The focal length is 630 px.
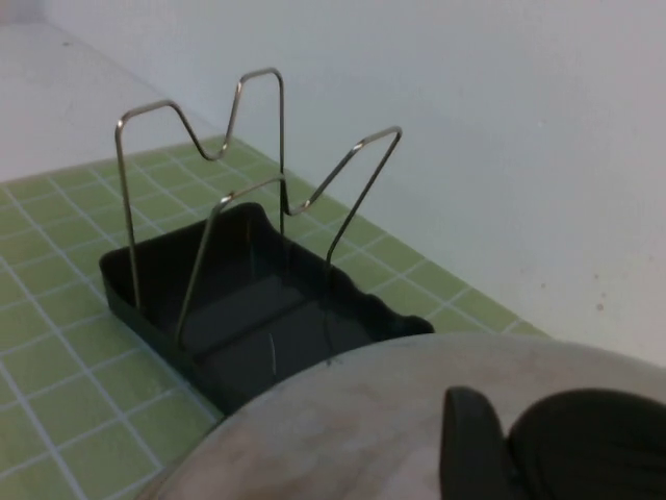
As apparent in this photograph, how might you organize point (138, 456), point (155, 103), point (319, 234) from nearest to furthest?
point (138, 456)
point (319, 234)
point (155, 103)

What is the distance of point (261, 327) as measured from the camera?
0.458 meters

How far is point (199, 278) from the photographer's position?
0.502m

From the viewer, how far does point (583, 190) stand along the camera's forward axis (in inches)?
16.72

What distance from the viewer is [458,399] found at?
0.108 metres

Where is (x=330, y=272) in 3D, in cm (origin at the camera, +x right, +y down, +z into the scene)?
(-0.1, 0.7, 50.2)

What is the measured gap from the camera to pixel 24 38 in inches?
37.40

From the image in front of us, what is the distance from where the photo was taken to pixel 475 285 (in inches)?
20.43

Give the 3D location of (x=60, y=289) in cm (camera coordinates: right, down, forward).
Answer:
(-20.3, 1.9, 47.7)

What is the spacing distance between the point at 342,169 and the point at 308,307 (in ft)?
0.586

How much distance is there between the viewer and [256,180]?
643mm

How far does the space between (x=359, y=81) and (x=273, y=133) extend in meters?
0.159

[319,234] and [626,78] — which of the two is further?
[319,234]

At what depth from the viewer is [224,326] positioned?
0.456m

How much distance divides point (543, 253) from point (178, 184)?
0.352 m

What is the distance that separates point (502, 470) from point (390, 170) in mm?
482

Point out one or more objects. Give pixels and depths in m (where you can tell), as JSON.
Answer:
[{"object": "tray", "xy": [250, 313], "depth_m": 0.471}, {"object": "knob", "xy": [592, 442]}]

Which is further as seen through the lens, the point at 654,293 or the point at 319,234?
the point at 319,234
